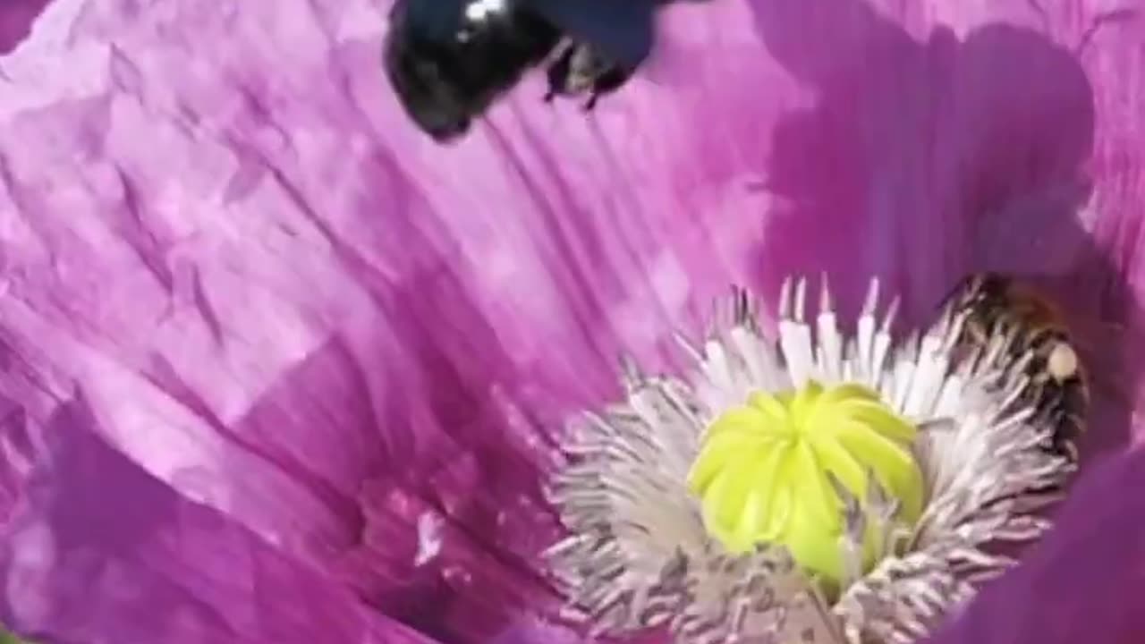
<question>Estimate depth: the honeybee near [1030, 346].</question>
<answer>0.304 m.</answer>
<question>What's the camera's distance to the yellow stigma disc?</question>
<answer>0.300 m.</answer>
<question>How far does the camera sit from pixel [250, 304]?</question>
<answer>0.305 m.</answer>
